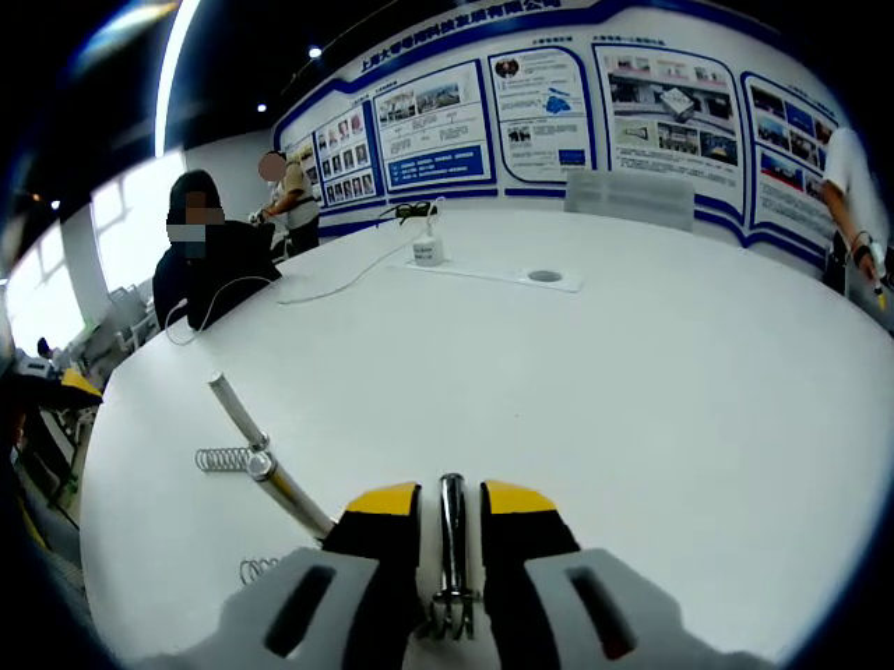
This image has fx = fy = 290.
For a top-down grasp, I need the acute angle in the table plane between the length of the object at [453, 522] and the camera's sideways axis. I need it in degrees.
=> around 89 degrees
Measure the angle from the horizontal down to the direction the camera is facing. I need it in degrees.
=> around 30 degrees
